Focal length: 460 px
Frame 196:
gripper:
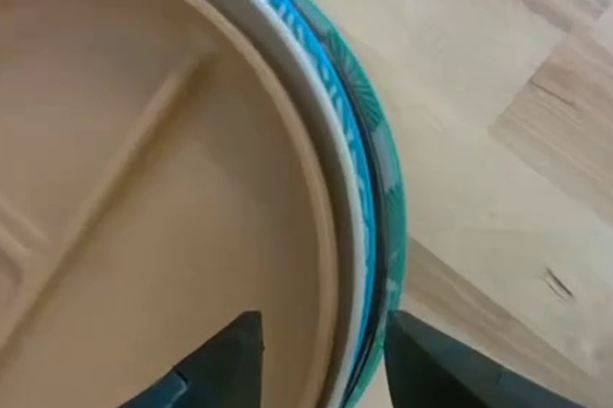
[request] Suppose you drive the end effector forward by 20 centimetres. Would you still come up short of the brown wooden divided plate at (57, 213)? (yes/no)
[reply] No
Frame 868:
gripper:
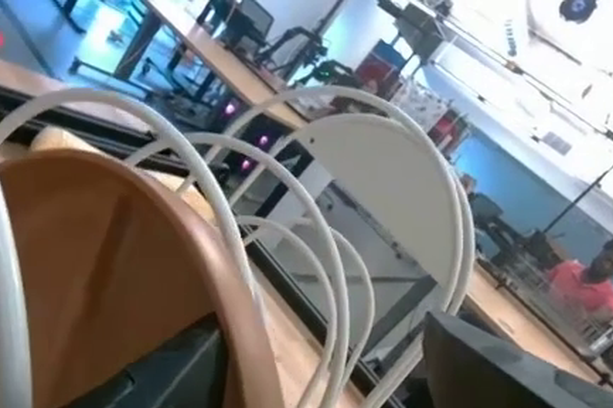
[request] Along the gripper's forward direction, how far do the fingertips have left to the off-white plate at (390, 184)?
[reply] 20.8 centimetres
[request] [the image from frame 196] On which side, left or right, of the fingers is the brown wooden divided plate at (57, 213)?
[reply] Left
